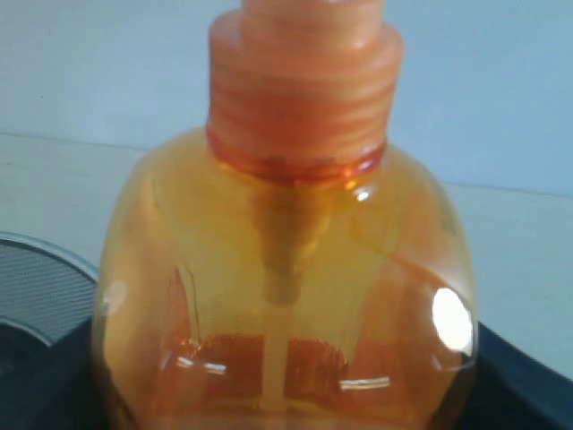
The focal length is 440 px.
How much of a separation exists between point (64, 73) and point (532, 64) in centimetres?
38.5

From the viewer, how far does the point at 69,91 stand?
13.81 inches

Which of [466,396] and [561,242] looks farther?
[561,242]

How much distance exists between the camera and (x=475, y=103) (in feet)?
1.32

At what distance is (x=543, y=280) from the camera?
38.5 cm

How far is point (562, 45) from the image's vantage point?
14.81 inches

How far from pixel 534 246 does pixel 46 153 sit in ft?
1.42

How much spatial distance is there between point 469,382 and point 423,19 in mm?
333

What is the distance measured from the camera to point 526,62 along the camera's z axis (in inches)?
15.07

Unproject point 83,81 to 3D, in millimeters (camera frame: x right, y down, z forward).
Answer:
(-158, -88, 348)

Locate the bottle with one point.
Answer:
(286, 269)

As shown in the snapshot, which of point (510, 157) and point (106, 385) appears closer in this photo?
point (106, 385)

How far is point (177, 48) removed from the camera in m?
0.34

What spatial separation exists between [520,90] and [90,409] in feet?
1.41

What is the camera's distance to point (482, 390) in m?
0.07

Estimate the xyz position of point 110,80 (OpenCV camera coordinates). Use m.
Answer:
(-0.138, -0.090, 0.351)

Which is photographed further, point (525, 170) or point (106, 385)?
point (525, 170)

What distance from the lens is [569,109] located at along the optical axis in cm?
41.6
